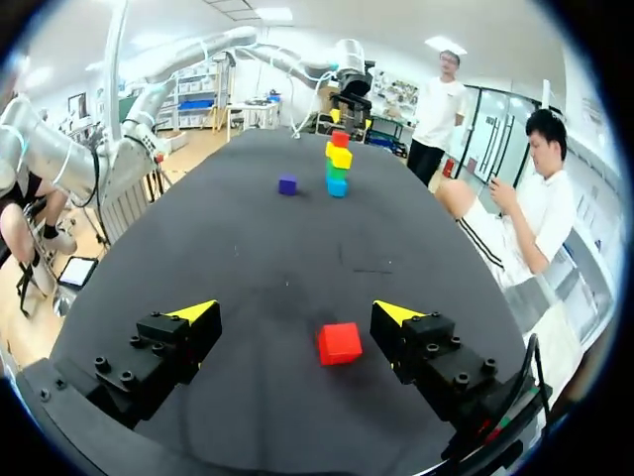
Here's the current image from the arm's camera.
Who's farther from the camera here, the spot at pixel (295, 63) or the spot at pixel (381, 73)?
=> The spot at pixel (381, 73).
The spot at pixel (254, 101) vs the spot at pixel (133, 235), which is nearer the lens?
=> The spot at pixel (133, 235).
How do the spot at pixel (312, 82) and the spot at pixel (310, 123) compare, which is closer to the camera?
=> The spot at pixel (312, 82).
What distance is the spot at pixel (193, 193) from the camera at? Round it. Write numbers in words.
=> Thirty-seven centimetres.
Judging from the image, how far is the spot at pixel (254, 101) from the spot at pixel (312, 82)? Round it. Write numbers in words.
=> Two hundred twenty-seven centimetres.
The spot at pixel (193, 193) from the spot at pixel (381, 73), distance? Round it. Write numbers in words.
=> Four hundred ninety-two centimetres.
